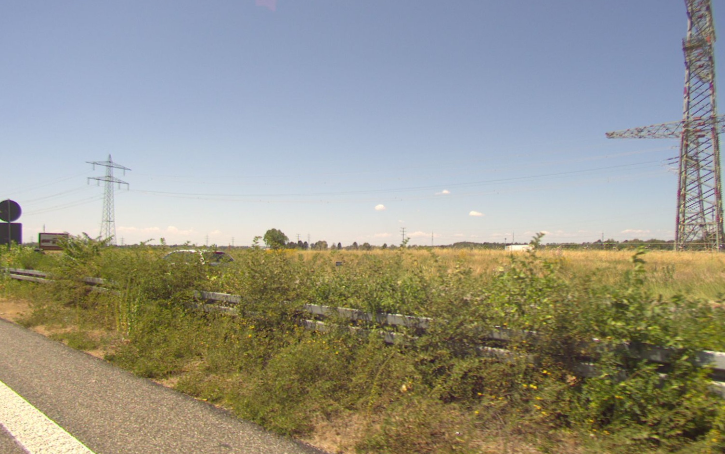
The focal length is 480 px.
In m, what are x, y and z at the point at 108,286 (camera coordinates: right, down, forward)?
(-4.85, 1.10, 9.22)

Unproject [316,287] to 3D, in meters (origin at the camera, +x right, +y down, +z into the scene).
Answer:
(-0.56, 0.71, 5.86)

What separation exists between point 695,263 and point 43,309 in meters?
27.6

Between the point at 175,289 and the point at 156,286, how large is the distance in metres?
0.44

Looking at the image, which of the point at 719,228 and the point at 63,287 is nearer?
the point at 63,287

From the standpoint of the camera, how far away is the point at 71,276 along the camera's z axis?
36.5 ft

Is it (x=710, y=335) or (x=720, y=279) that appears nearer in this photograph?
(x=710, y=335)

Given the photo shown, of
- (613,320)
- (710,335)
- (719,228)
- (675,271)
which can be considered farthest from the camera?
(719,228)

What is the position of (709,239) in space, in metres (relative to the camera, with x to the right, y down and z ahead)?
(57.34, 2.06, 78.22)

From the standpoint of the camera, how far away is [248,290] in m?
7.17

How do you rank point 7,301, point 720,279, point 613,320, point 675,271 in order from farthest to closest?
point 675,271 > point 720,279 > point 7,301 > point 613,320

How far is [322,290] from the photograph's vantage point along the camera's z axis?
612 centimetres

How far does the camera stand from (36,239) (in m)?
78.5

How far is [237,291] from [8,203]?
1426cm

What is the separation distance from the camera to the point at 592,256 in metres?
29.8

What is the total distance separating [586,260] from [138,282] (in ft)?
94.3

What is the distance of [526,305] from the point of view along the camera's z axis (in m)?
3.99

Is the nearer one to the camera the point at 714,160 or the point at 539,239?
the point at 539,239

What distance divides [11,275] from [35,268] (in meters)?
2.15

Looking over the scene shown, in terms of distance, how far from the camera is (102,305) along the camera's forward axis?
964 centimetres

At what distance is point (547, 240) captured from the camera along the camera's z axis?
3938 millimetres

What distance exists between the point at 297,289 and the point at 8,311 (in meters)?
8.38

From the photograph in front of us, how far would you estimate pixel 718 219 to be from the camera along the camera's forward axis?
77675mm
